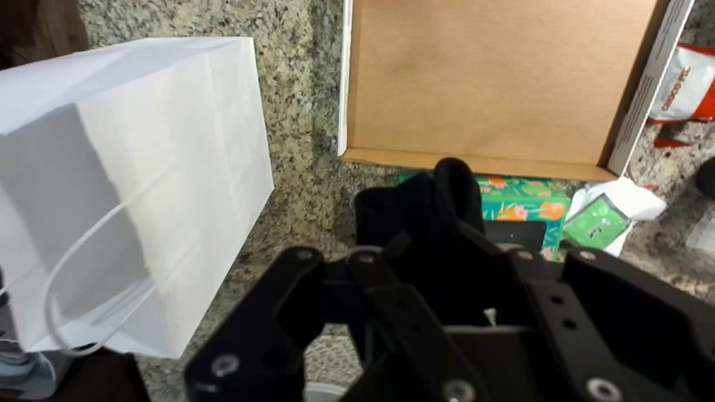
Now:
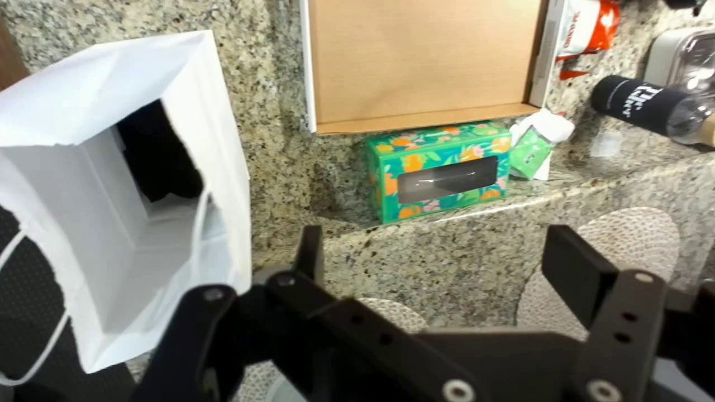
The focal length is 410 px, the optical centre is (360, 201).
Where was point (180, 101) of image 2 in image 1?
[133, 111]
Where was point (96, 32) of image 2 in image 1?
[150, 27]
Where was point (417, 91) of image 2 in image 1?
[466, 132]
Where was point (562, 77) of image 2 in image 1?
[657, 144]
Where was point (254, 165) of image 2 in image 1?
[281, 177]
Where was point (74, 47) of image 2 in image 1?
[129, 38]
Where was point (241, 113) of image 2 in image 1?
[273, 123]
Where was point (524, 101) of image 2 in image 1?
[600, 164]
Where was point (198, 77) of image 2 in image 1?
[196, 85]
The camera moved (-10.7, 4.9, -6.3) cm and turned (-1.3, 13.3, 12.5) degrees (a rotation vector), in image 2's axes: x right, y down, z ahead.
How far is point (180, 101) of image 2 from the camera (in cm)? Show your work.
Same point in image 1: (133, 111)
Lens distortion: small
Corrected for the turn = (133, 111) rotated by (1.3, -13.3, -12.5) degrees = (-33, 156)
Parallax in x = -33 − 180 = -213 px
Pixels from centre = -33 − 360 = -393 px
Depth = (focal length × move right − pixels from centre × move ahead) / parallax = (410 × (-10.7) − (-393) × (-6.3)) / (-213) = (-4387 − 2475.9) / (-213) = -6862.9 / (-213) = 32.2 cm
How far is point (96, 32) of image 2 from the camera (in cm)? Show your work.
Same point in image 1: (150, 27)
Lens distortion: small
Corrected for the turn = (150, 27) rotated by (1.3, -13.3, -12.5) degrees = (-35, 54)
Parallax in x = -35 − 96 = -131 px
Pixels from centre = -35 − 360 = -395 px
Depth = (focal length × move right − pixels from centre × move ahead) / parallax = (410 × (-10.7) − (-395) × (-6.3)) / (-131) = (-4387 − 2488.5) / (-131) = -6875.5 / (-131) = 52.5 cm
